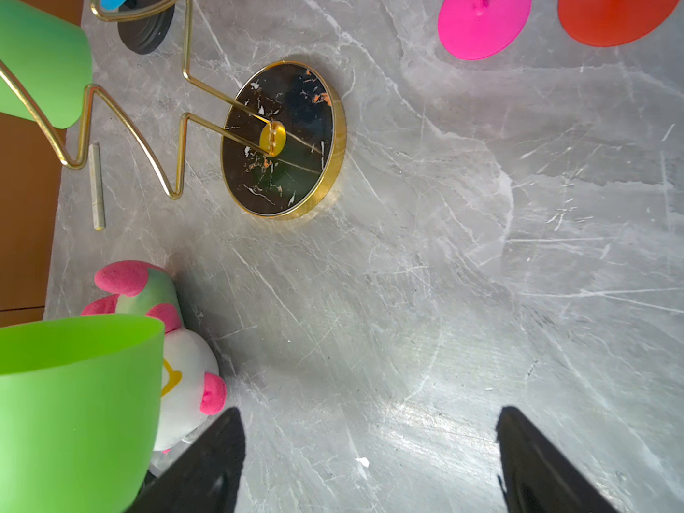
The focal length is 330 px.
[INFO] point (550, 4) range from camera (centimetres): 23.0
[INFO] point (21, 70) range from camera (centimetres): 24.2
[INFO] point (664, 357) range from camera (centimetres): 19.8
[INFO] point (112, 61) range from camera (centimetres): 54.5
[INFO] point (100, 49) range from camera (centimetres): 56.4
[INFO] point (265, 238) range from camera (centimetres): 37.3
